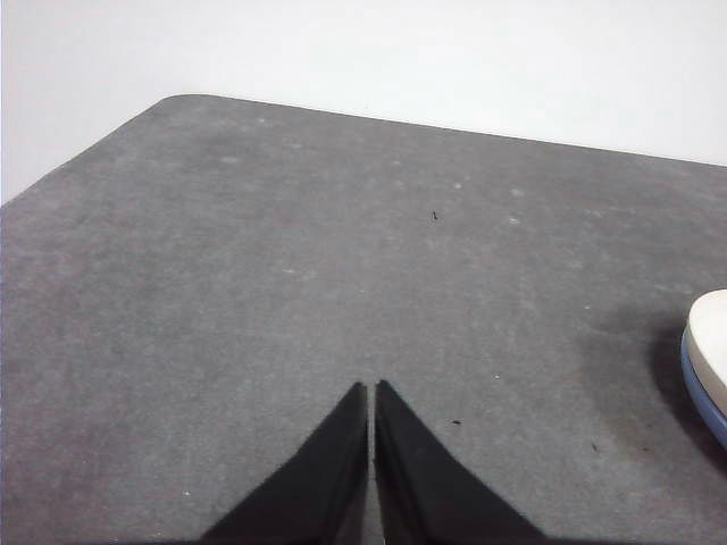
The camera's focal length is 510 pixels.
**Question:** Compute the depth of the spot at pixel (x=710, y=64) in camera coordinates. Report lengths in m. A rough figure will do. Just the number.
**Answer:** 0.63

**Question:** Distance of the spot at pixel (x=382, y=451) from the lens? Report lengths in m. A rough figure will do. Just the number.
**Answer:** 0.10

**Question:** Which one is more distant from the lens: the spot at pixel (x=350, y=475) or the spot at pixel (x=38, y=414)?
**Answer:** spot at pixel (x=38, y=414)

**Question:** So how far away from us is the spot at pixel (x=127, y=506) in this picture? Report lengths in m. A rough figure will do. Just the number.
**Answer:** 0.22

